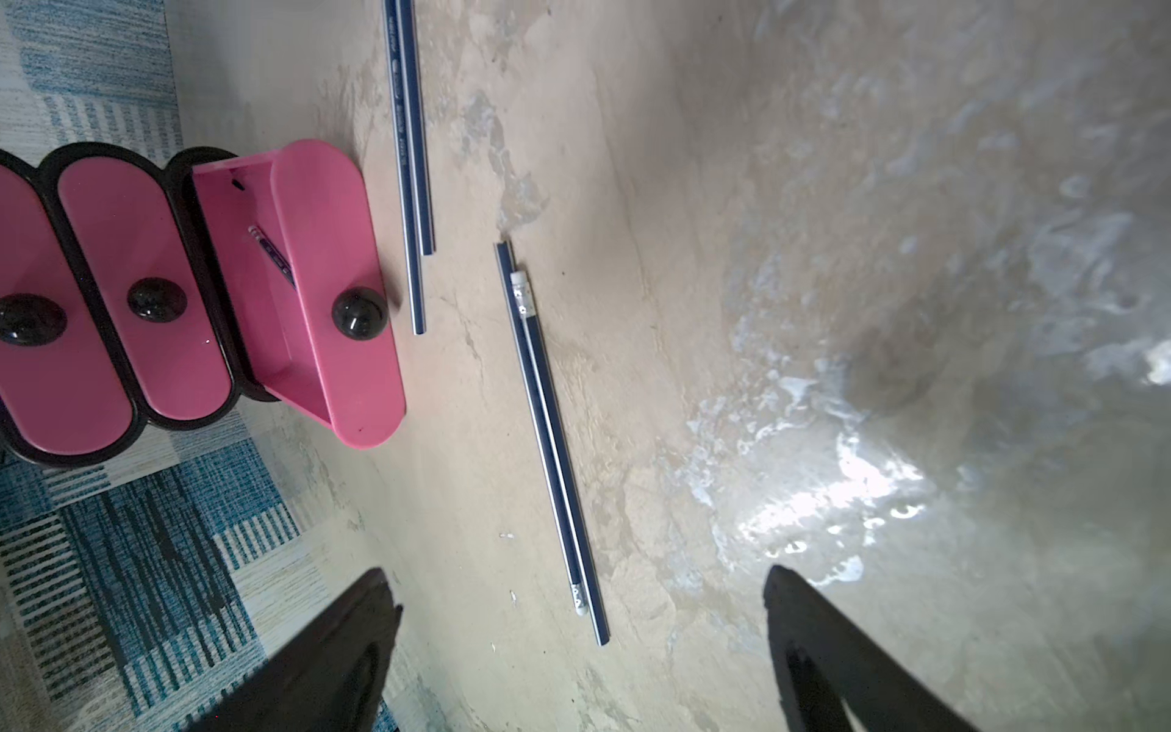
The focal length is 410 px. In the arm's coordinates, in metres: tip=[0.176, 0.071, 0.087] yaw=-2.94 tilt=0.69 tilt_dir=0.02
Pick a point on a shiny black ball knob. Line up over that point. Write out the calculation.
Shiny black ball knob: at (360, 306)
Spot straight below the gripper: (715, 450)
Error right in the image ≈ -0.208 m
Error up in the image ≈ 0.025 m
Image right, in the arm's axes = (cos(yaw), sin(yaw)) = (cos(-2.94), sin(-2.94)) = (-0.980, -0.200)
Image up, in the arm's axes = (-sin(yaw), cos(yaw)) = (0.200, -0.980)
Move = error right × image right + error up × image up = -0.208 × (-0.980, -0.200) + 0.025 × (0.200, -0.980) = (0.209, 0.017) m
New position = tip + move = (0.176, 0.071) + (0.209, 0.017) = (0.385, 0.088) m
Distance to move = √(0.209² + 0.017²) = 0.210 m
Lined up before moving (within 0.02 m)? 0.210 ≥ 0.02, so no
